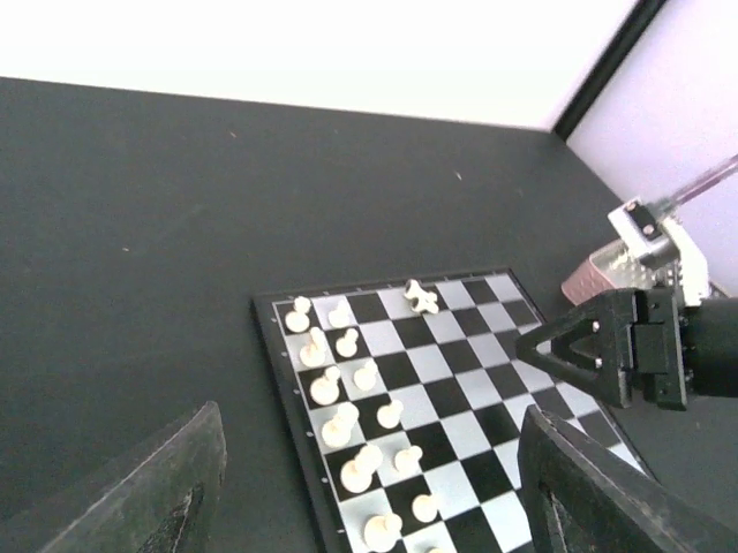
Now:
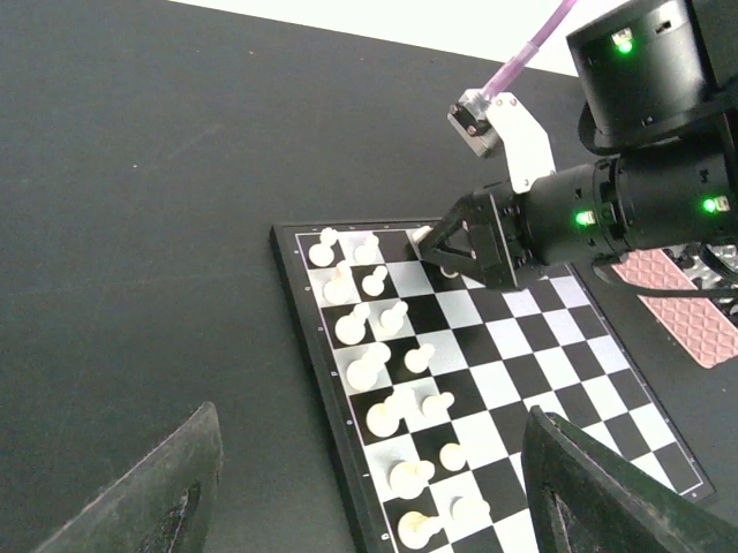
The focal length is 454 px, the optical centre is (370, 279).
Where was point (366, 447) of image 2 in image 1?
[340, 504]
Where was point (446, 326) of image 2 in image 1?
[417, 381]
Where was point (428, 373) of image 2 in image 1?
[400, 428]
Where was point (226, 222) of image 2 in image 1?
[209, 296]
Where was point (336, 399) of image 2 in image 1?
[311, 458]
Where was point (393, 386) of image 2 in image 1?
[367, 442]
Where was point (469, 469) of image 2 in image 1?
[441, 519]
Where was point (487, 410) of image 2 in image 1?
[458, 460]
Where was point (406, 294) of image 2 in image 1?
[378, 353]
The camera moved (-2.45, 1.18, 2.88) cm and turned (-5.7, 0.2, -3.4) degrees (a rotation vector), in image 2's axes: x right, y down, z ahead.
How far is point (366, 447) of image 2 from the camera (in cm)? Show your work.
Same point in image 1: (340, 504)
Lens distortion: small
Without the rotation = (340, 504) rotated by (5.7, -0.2, 3.4) degrees = (328, 448)
Parallax in x = 328 − 366 = -38 px
Pixels from centre = 328 − 370 = -42 px
Depth = (focal length × move right − pixels from centre × move ahead) ÷ parallax = (454 × (-2.45) − (-42) × 2.88) ÷ (-38) = (-1112.3 − (-120.96)) ÷ (-38) = -991.34 ÷ (-38) = 26.1 cm
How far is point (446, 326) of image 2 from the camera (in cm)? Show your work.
Same point in image 1: (417, 381)
Lens distortion: small
Without the rotation = (417, 381) rotated by (5.7, -0.2, 3.4) degrees = (410, 337)
Parallax in x = 410 − 446 = -36 px
Pixels from centre = 410 − 370 = 40 px
Depth = (focal length × move right − pixels from centre × move ahead) ÷ parallax = (454 × (-2.45) − 40 × 2.88) ÷ (-36) = (-1112.3 − 115.2) ÷ (-36) = -1227.5 ÷ (-36) = 34.1 cm
